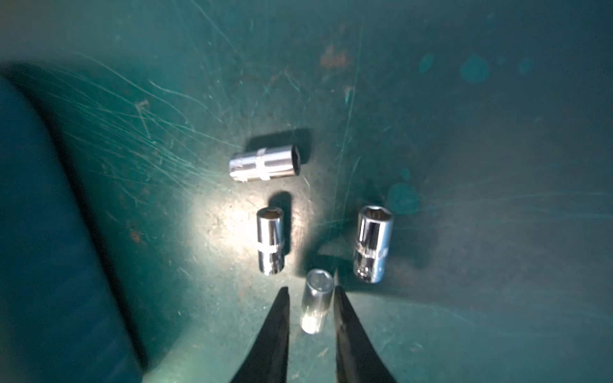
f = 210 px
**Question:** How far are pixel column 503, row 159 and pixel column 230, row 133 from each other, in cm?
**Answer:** Roughly 10.2 centimetres

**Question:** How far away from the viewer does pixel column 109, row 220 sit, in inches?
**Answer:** Roughly 4.7 inches

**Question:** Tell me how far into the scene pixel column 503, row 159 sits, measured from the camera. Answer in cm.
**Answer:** Roughly 7.3 centimetres

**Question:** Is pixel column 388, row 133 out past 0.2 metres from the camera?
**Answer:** No

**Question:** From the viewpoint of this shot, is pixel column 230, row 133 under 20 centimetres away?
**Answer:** Yes

